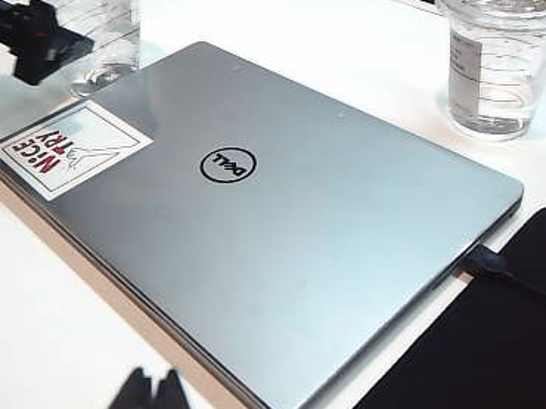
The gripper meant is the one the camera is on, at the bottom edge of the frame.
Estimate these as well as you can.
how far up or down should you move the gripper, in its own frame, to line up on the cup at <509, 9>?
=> It's 8 cm down.
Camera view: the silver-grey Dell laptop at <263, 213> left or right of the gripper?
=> It's right for the silver-grey Dell laptop at <263, 213>.
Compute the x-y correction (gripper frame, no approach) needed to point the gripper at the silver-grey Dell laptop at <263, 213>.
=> Shift 3 cm right and 19 cm down.
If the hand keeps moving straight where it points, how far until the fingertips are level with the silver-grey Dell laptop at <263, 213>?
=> Approximately 28 cm.
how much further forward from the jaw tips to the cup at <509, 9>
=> 37 cm forward.
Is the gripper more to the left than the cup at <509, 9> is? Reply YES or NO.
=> YES
